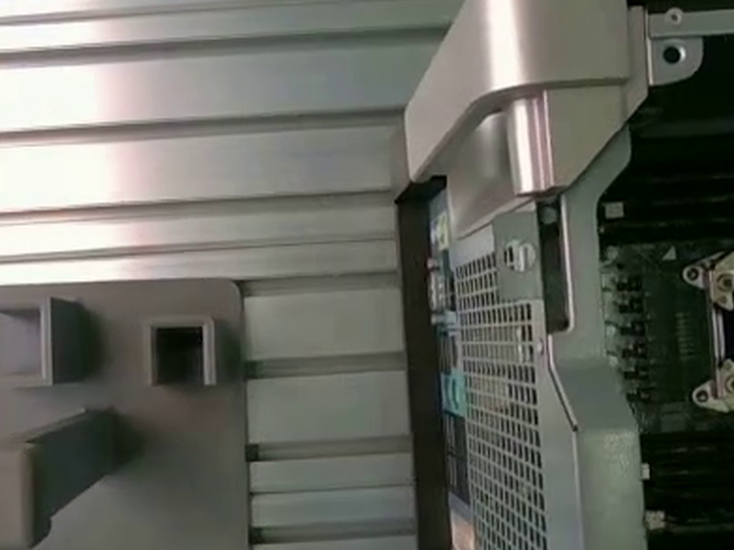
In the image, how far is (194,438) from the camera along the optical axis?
13.45 inches

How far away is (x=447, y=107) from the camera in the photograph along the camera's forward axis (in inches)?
9.59

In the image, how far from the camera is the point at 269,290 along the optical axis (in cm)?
35.8

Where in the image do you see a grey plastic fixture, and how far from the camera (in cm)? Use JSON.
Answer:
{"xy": [183, 502], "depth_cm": 33.8}

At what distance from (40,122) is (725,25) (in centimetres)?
29.0

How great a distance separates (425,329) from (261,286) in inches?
3.16

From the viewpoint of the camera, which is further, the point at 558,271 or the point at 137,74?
the point at 137,74

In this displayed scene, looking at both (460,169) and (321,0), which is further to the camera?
(321,0)

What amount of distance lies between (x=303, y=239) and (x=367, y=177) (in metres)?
0.043

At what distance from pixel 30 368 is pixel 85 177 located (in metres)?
0.096

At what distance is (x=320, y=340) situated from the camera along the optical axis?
0.358 metres

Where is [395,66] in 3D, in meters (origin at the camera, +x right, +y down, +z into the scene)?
(0.013, -0.101, 0.374)

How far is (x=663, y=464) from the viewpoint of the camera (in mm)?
349

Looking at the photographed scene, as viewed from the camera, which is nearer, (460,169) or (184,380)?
(460,169)

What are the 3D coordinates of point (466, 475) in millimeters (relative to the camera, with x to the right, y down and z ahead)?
(40, 82, 307)

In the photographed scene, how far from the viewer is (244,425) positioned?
0.346m

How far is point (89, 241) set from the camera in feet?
1.148

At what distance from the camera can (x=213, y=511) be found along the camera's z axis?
34.0 cm
